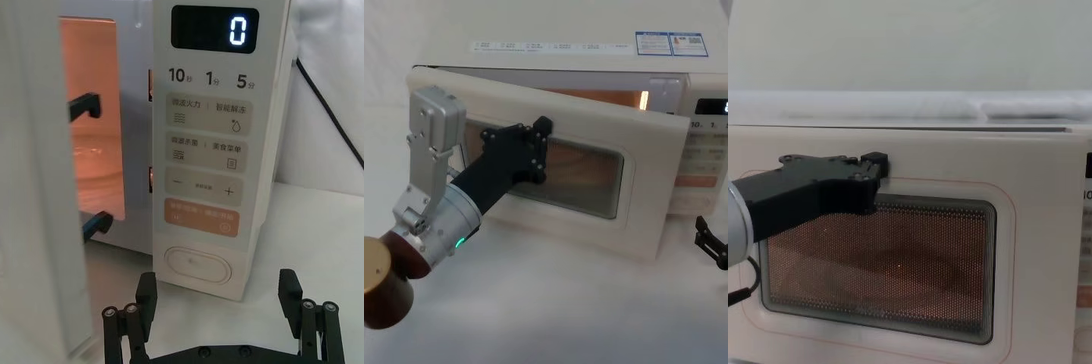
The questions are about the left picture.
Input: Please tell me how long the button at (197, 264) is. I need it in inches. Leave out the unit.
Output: 2.2
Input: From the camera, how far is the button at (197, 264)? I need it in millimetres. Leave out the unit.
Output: 251
